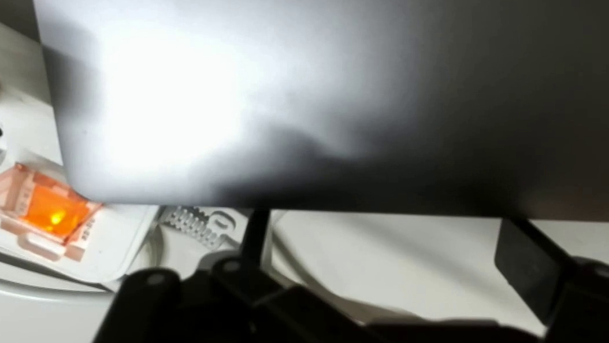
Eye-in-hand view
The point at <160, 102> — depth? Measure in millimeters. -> 136 millimeters.
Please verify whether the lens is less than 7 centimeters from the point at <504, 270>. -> No.
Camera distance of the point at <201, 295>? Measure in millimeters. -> 111 millimeters.
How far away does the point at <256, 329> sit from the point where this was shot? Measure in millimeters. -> 95 millimeters.
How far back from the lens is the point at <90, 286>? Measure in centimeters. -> 25.2 centimeters.
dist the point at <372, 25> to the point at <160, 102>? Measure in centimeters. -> 7.0 centimeters.
